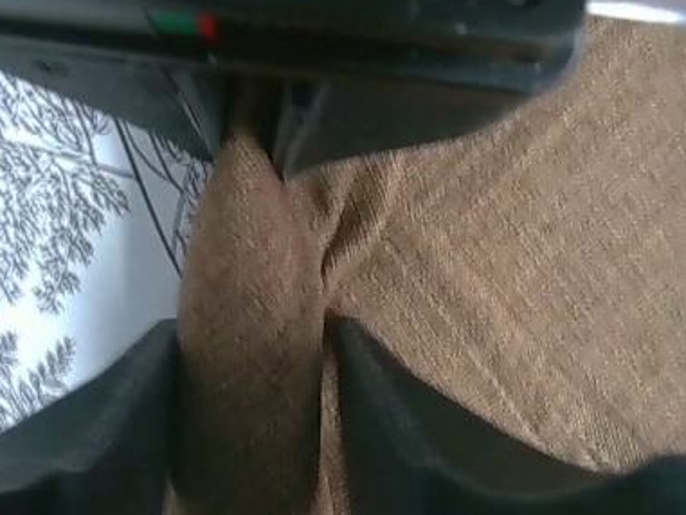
Operator: What's farther from the viewpoint: the napkin @ x=587, y=254 or the cloth @ x=254, y=398?
A. the napkin B. the cloth
Robot: A.
Operator: Is the camera more than 0.3 m away from the spot at pixel x=243, y=492?
A. Yes B. No
Robot: B.
Operator: Calculate the distance from the cloth @ x=254, y=398 to the napkin @ x=587, y=254.
A. 0.049 m B. 0.088 m
Robot: B.
